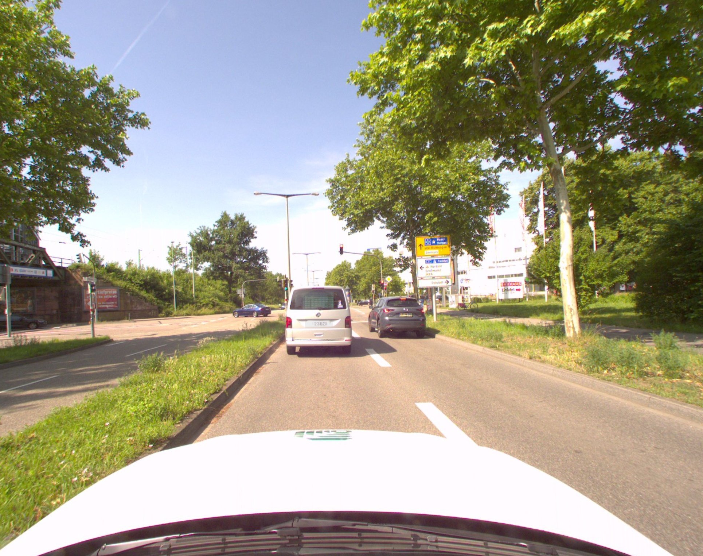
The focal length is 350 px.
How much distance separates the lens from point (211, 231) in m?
73.6

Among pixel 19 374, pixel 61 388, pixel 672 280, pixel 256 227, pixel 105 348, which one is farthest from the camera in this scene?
pixel 256 227

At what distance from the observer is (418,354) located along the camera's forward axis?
985 centimetres

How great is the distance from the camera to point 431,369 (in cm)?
772

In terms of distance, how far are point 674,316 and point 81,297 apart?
50409mm

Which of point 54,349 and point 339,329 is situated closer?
point 339,329

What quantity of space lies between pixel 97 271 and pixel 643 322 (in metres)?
50.9

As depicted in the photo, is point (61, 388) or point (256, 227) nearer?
point (61, 388)

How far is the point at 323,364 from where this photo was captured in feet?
27.3

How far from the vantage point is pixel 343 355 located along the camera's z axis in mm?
9669

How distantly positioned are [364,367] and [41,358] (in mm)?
11342

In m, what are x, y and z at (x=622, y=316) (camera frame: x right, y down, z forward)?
(13.52, 1.98, 19.17)

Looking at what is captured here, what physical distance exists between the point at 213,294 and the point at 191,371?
6076cm

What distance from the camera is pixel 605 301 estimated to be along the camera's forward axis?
97.1ft

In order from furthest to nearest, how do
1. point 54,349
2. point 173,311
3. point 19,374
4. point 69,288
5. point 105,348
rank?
point 173,311
point 69,288
point 105,348
point 54,349
point 19,374

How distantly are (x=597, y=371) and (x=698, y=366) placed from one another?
6.08 feet

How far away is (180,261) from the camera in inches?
2282

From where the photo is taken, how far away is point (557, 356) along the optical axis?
7.91 meters

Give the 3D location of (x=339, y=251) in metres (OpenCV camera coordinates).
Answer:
(-1.10, -2.13, 29.28)

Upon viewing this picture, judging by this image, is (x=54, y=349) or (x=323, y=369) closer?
(x=323, y=369)

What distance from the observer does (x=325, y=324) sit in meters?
9.26

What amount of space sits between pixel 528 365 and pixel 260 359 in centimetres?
612

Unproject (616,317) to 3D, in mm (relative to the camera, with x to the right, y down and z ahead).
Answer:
(12479, 1925, 18086)
